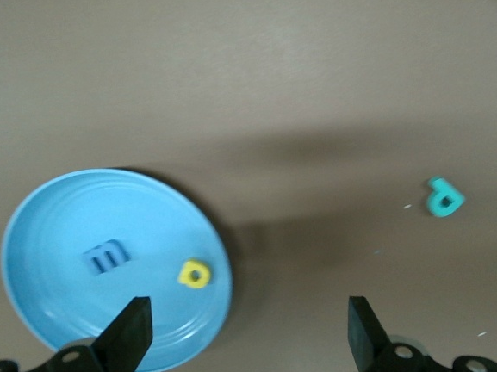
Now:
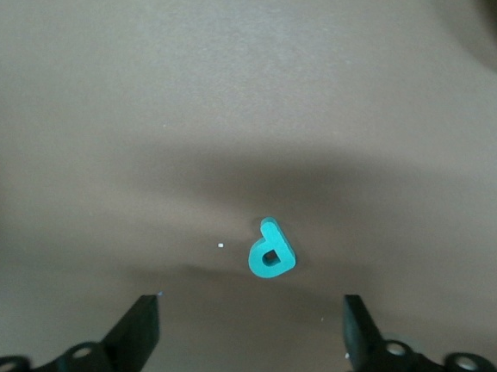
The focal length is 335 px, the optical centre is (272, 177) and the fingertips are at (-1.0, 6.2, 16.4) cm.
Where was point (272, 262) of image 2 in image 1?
[448, 203]
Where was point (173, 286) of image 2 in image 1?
[385, 243]
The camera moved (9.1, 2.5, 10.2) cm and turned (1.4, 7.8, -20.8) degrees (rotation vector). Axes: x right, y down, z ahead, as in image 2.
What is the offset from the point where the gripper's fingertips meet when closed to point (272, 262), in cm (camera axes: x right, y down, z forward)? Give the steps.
Same point in image 1: (448, 203)
Lens distortion: small
With the camera's turn undone = (448, 203) rotated by (-1.4, -7.8, 20.8) degrees = (374, 259)
Parallax in x = 374 - 272 = 102 px
Pixels from centre = 374 - 272 = 102 px
Depth = (focal length · move right - pixels from centre · move ahead) / parallax = (335 · 9.1 - 102 · 10.2) / 102 = (3048.5 - 1040.4) / 102 = 2008.1 / 102 = 19.7 cm
Right of the camera = (x - centre x) · depth / focal length = (272 - 272) · 19.7 / 335 = 0.0 cm
Down from the camera = (y - centre y) · depth / focal length = (262 - 177) · 19.7 / 335 = 5.0 cm
From the fingertips = (right, down, depth) - fingertips = (0.0, 5.0, 19.7) - (-1.0, 6.2, 16.4) = (1.0, -1.2, 3.3) cm
Would the fingertips close on that exact spot? no
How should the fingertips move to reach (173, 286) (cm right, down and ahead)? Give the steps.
Same point in image 1: (385, 243)
Lens distortion: small
With the camera's turn undone = (385, 243) rotated by (-1.4, -7.8, 20.8) degrees = (307, 276)
Parallax in x = 307 - 173 = 134 px
Pixels from centre = 307 - 272 = 35 px
Depth = (focal length · move right - pixels from centre · move ahead) / parallax = (335 · 9.1 - 35 · 10.2) / 134 = (3048.5 - 357) / 134 = 2691.5 / 134 = 20.1 cm
Right of the camera = (x - centre x) · depth / focal length = (173 - 272) · 20.1 / 335 = -5.9 cm
Down from the camera = (y - centre y) · depth / focal length = (286 - 177) · 20.1 / 335 = 6.5 cm
From the fingertips = (right, down, depth) - fingertips = (-5.9, 6.5, 20.1) - (-1.0, 6.2, 16.4) = (-4.9, 0.3, 3.7) cm
Would the fingertips close on that exact spot? no
